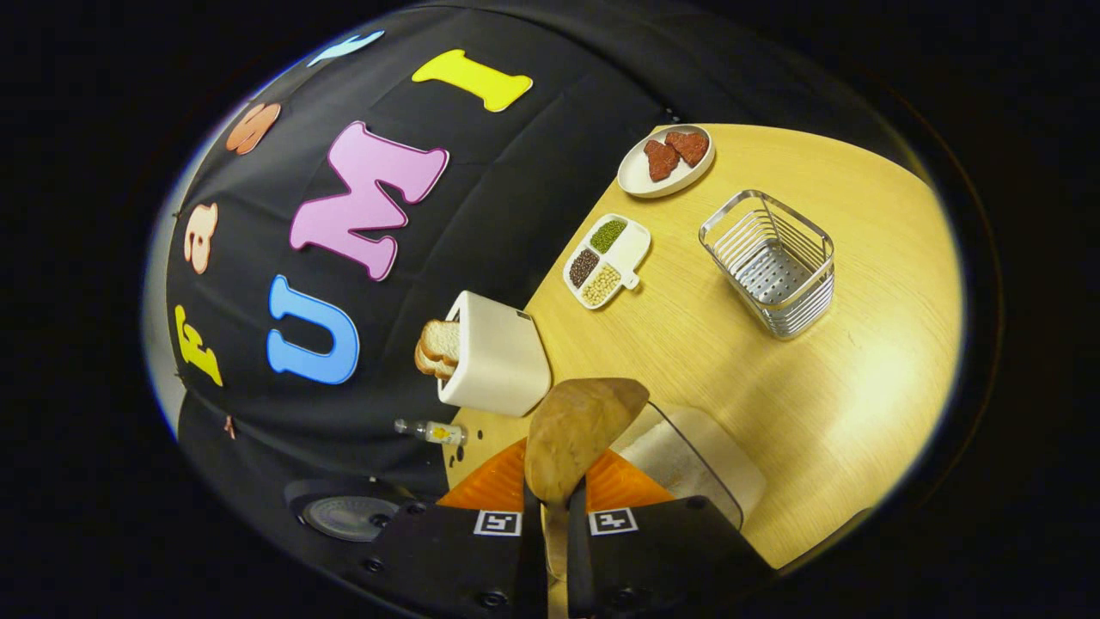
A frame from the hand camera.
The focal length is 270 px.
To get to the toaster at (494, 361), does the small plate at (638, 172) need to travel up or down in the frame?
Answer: Down
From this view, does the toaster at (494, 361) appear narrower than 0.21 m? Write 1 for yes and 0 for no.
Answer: 1
